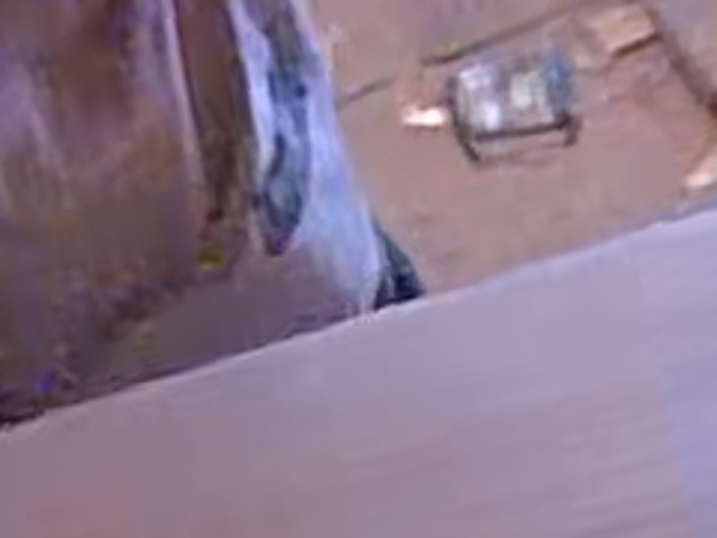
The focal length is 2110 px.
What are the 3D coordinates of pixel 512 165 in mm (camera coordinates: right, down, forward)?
(128, -86, 1786)

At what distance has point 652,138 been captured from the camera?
181.1 cm

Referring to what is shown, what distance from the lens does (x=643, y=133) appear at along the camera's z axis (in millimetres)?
1811

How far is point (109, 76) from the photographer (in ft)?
1.716

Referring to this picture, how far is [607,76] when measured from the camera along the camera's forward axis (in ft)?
5.984

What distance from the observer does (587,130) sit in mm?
1800

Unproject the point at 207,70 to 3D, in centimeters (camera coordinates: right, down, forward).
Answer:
(-3.9, -5.1, 54.8)

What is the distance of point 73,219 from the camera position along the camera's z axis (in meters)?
0.525

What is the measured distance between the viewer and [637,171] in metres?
1.797

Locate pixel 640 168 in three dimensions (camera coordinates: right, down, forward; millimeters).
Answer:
(236, -83, 1799)

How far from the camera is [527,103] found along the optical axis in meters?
1.805

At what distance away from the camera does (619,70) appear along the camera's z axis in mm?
1827
